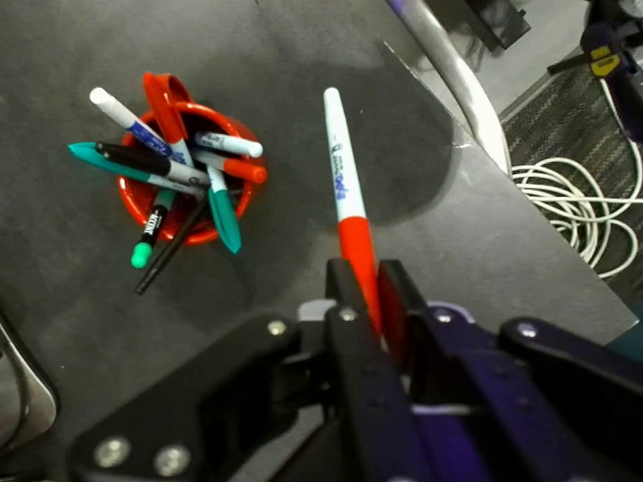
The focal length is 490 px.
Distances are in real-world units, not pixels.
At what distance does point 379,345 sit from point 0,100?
1.393 ft

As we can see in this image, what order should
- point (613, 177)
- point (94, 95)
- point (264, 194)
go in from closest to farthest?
1. point (94, 95)
2. point (264, 194)
3. point (613, 177)

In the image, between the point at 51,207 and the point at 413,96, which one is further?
the point at 51,207

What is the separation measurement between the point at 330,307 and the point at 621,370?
66mm

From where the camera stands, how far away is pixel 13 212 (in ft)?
1.35

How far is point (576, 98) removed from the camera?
1.20m

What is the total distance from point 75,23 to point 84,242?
17.8 cm

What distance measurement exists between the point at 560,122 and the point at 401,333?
4.033ft

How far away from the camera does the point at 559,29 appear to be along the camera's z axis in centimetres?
116.0

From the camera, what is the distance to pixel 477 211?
0.38m

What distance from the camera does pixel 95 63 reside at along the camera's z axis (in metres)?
0.38

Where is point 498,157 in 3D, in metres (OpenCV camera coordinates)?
(0.130, -0.062, 0.376)

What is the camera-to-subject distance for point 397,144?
0.37 metres

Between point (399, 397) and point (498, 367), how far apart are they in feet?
0.08

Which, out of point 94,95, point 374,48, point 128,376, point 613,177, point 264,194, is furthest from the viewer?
point 613,177

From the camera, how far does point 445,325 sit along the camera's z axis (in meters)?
0.13

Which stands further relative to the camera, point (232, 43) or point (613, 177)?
point (613, 177)

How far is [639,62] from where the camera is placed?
0.47 meters

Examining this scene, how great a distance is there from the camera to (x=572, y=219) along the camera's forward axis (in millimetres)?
1205

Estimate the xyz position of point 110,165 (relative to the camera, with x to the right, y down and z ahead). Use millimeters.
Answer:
(-127, -46, 287)

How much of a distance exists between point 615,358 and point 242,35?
0.33 m

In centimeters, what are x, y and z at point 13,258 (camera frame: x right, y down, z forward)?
(-27.7, 1.6, 42.1)

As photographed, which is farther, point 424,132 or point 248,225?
point 248,225
